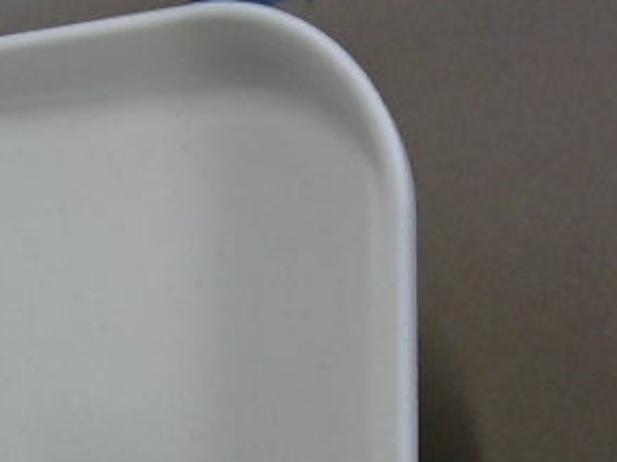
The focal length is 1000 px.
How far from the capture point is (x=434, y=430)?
0.23 m

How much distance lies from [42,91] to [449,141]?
0.09 meters

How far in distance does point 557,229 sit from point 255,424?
0.265 ft

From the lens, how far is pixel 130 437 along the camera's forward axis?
195 mm

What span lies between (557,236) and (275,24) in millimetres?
78

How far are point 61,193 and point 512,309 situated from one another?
3.94 inches

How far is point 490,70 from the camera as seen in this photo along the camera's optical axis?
228 mm

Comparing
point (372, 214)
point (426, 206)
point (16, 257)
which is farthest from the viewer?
point (426, 206)

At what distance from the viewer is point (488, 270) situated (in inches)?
8.82

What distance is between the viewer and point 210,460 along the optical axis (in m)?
0.19

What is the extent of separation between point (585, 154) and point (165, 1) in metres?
0.12

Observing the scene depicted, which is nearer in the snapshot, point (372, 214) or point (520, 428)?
point (372, 214)

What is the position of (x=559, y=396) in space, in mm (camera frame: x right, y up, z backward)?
(55, -36, -215)

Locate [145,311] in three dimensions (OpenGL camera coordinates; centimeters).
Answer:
(-3.2, -1.6, -19.6)

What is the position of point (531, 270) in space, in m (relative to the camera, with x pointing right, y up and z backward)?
(0.049, -0.009, -0.220)

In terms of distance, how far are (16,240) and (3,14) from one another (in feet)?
0.37

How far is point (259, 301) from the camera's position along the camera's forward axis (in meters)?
0.19

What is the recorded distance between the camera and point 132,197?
20.0 cm

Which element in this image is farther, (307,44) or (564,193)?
(564,193)

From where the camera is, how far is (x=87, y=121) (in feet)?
0.68

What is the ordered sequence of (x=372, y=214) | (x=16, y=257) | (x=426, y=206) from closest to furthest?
1. (x=372, y=214)
2. (x=16, y=257)
3. (x=426, y=206)

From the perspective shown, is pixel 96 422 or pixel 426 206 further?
pixel 426 206

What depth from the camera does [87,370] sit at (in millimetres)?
199
